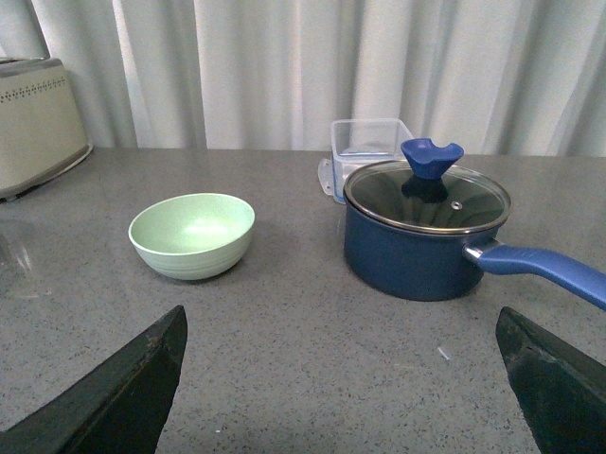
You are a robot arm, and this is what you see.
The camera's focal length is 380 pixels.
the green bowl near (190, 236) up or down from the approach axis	Down
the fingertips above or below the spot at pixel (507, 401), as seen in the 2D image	Above
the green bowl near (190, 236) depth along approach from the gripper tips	12.8 in
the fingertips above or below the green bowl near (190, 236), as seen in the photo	Below
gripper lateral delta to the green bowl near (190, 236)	Left by 5.8 in
